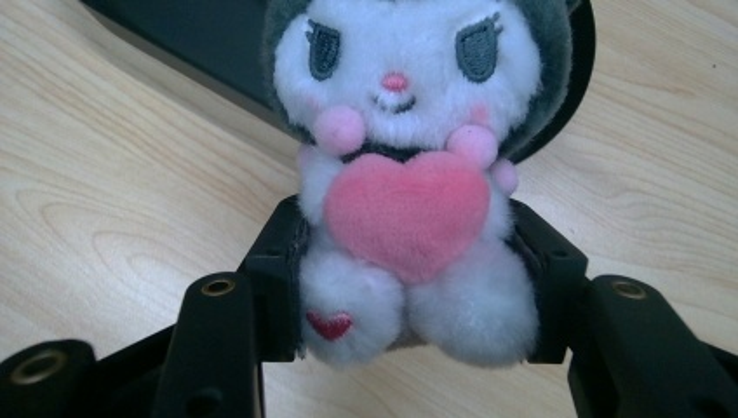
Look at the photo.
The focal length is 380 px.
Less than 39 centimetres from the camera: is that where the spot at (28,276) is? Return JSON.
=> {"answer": true}
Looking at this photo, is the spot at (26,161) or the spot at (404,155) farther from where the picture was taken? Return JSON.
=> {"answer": "spot at (26,161)"}
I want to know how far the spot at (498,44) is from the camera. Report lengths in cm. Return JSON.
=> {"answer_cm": 6.3}
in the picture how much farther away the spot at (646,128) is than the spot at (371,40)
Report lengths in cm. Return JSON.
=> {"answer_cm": 14.3}
